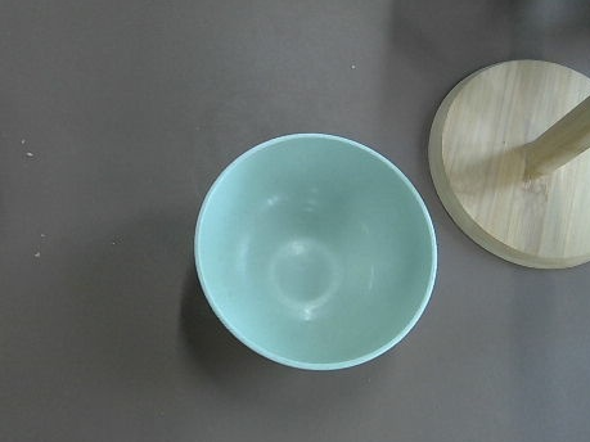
[request] Tell me if the green bowl at (316, 248) is nearer to the camera than 20cm. Return a boolean.
[reply] false
[request] Give the depth of the surface at (80, 63) relative to the camera. A rough figure will do. Use a full sentence.
[reply] In camera coordinates, the surface at (80, 63) has a depth of 40cm.
[request] Give the depth of the surface at (372, 153) relative to the camera. A rough figure will do. Use a full sentence.
[reply] The distance from the camera to the surface at (372, 153) comes out to 35cm.
[request] In the actual world, the green bowl at (316, 248) is how far from the surface at (372, 153)? A rough figure will do. Use a full sentence.
[reply] The direct distance between the green bowl at (316, 248) and the surface at (372, 153) works out to 7cm.
[request] Compute the depth of the surface at (451, 157) in camera coordinates. A rough figure will do. Use a full sentence.
[reply] The camera sees the surface at (451, 157) at a depth of 41cm.
[request] If I drew a straight line from the surface at (375, 373) to the surface at (288, 436), how long would it be? A rough figure will do. Use a full sentence.
[reply] The distance separating the surface at (375, 373) and the surface at (288, 436) is roughly 7cm.
[request] What's the z-distance of the surface at (113, 143) from the camera? A rough figure will do. Use a full sentence.
[reply] In camera coordinates, the surface at (113, 143) has a depth of 39cm.
